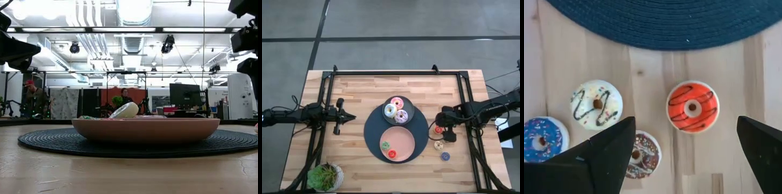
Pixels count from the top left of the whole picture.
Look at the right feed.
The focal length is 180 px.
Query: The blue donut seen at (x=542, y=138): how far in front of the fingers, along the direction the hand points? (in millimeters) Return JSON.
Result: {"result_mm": 50}
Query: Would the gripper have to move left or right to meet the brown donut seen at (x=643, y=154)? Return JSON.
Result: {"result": "left"}
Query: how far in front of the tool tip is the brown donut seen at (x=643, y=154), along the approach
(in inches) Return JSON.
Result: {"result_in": 1.6}
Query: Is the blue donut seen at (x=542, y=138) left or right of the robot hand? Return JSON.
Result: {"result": "left"}
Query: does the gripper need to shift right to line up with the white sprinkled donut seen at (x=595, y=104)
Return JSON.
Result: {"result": false}
